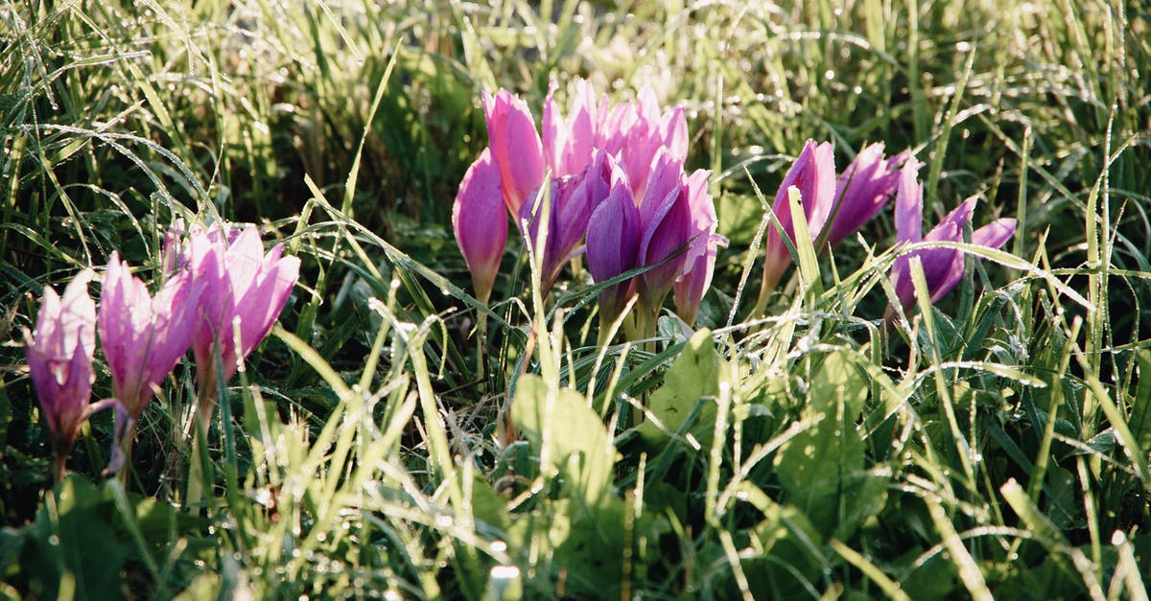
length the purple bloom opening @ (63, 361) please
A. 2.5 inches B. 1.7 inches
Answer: A
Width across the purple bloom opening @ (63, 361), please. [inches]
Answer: 0.8 inches
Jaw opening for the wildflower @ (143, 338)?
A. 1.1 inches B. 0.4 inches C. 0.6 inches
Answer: A
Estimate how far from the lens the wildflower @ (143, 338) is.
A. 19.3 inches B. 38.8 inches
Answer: A
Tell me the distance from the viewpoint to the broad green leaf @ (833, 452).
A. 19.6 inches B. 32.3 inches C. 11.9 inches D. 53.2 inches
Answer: A
